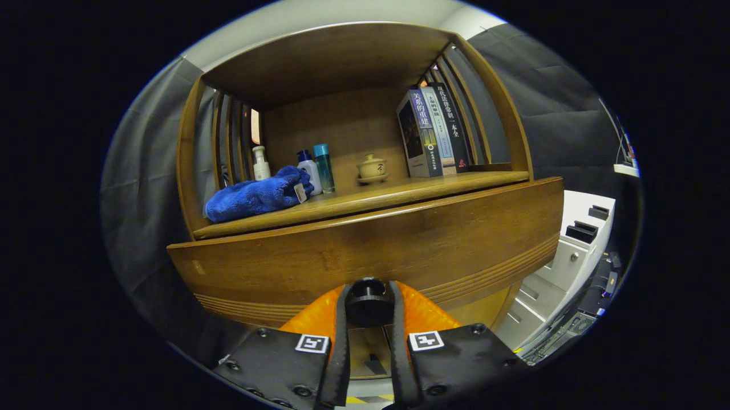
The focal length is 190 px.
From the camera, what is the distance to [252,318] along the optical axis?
0.545ft

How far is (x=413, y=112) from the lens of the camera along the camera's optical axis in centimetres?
37.5

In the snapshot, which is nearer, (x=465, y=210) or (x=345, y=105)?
(x=465, y=210)

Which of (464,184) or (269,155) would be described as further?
(269,155)

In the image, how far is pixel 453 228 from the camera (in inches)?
6.21

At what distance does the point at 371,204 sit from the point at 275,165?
0.51 metres

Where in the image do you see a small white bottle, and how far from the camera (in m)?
(261,164), 0.445 m

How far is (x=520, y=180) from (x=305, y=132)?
23.81 inches

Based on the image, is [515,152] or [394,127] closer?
[515,152]

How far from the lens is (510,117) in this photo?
0.654 ft

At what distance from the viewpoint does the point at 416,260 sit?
16.1 cm

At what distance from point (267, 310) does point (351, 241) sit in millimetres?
147

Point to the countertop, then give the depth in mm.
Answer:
[399, 191], 227 mm

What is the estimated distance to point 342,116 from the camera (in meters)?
0.53

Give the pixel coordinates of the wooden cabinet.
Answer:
(342, 62)

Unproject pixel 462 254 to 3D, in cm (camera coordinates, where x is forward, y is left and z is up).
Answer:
(16.2, -9.0, -4.6)

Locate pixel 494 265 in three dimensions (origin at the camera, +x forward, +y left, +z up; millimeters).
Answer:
(167, -138, -68)

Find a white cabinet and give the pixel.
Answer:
[570, 256]

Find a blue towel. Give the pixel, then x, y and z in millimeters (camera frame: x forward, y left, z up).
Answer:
(256, 196), at (247, 173, 28)

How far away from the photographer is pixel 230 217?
0.822 feet

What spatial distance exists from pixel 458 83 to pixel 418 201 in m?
0.37

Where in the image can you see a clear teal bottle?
[324, 167]

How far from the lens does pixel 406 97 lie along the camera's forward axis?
0.38 meters
